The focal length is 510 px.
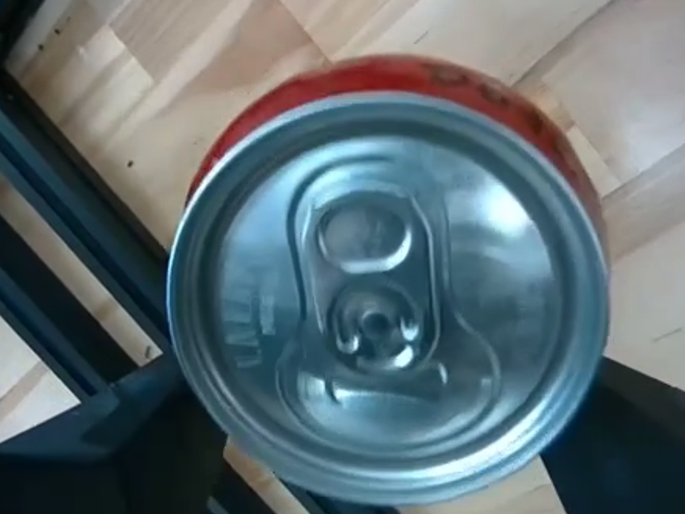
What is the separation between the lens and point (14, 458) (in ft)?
0.123

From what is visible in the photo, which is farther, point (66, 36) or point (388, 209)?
point (66, 36)

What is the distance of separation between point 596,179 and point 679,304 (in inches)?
1.99

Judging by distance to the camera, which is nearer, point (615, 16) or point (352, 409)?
point (352, 409)

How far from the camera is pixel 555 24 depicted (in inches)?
5.92

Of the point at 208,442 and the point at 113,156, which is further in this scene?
the point at 113,156

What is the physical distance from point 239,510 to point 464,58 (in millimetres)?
204

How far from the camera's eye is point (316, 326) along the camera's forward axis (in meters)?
0.070

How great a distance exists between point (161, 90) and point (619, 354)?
0.616 feet

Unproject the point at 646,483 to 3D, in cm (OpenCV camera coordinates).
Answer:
(3.9, 2.9, 6.6)

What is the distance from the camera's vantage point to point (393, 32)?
0.526ft

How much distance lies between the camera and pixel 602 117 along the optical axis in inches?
6.11

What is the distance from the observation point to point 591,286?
0.064 m

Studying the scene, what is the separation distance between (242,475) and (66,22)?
200 mm

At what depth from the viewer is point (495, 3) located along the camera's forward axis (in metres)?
0.152

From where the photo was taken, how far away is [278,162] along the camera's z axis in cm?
6.4

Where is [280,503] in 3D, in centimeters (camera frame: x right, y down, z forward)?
(-2.8, 11.3, 23.1)

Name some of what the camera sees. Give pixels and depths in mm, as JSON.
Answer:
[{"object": "red can", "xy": [390, 268], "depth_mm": 67}]
